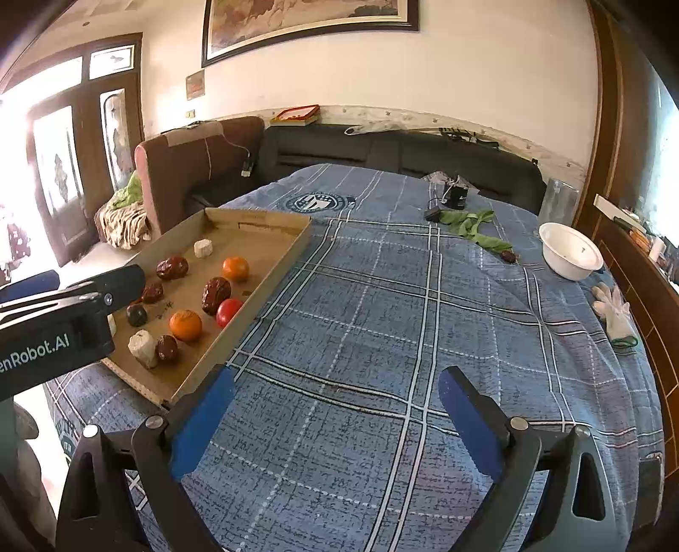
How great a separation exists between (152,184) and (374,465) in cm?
160.6

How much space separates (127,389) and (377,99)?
1752 millimetres

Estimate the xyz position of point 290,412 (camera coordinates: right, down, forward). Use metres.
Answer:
(-0.034, 0.089, 0.178)

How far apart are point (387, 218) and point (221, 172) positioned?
150.6cm

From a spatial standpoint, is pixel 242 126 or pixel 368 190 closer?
pixel 368 190

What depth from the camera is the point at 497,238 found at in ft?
1.386

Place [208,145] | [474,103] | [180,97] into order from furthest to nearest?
[180,97] → [208,145] → [474,103]

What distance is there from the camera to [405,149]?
119.7 cm

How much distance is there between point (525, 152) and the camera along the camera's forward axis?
1041 mm

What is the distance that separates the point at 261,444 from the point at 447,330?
7.93 inches

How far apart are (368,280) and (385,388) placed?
0.144 m

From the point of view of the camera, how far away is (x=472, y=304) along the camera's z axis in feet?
0.910

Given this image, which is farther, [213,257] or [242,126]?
[242,126]

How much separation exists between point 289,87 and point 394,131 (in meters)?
0.896

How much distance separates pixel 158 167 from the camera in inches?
42.74

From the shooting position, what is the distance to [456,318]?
26.1cm

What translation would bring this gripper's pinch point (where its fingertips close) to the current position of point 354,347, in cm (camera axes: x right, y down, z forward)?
(1.6, 1.2, 10.1)

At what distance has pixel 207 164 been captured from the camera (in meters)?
1.362

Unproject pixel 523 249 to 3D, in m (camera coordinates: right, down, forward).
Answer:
(0.356, -0.082, 0.395)

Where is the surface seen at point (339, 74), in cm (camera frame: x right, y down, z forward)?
(2.7, -141.5, 125.0)

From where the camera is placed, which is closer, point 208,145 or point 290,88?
point 208,145

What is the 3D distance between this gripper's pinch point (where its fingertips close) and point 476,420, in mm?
74

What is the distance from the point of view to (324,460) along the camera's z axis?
15.0 cm

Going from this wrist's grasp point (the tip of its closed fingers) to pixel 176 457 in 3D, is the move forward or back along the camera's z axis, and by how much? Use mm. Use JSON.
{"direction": "back", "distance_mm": 75}

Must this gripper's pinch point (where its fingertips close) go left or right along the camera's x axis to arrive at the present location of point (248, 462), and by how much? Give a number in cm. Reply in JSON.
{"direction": "left", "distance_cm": 6.1}

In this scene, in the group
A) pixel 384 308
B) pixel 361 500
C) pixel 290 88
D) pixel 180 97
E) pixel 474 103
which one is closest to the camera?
pixel 361 500

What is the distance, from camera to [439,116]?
118.4cm
